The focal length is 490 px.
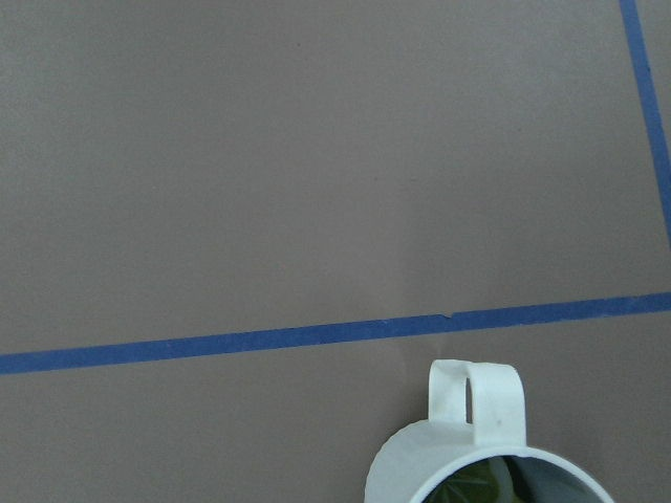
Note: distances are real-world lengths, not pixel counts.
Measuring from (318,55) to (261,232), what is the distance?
0.110 metres

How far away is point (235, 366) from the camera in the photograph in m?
0.254

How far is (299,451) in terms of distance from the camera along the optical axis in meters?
0.248

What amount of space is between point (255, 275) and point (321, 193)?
58 millimetres

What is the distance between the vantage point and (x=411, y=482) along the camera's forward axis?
18.4 cm

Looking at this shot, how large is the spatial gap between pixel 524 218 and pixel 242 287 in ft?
0.523

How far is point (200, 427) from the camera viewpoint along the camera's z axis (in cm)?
24.8

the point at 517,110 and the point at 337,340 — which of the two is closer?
the point at 337,340

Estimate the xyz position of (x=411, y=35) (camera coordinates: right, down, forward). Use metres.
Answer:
(0.044, -0.129, 0.287)

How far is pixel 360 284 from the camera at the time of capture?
26.3cm

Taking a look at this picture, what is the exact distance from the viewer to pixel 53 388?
9.82 inches

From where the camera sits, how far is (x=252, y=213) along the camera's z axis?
0.877ft

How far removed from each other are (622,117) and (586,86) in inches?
1.08

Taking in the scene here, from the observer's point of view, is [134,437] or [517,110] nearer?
[134,437]

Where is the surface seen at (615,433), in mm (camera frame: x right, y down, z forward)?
(146, 93, 253)

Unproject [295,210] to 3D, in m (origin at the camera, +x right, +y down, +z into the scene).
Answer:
(-0.022, -0.024, 0.268)

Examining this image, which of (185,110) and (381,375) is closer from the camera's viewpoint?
(381,375)

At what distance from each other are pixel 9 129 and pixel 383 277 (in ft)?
0.732

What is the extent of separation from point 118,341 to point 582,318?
0.246 m

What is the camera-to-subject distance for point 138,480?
243mm

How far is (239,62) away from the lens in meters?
0.282
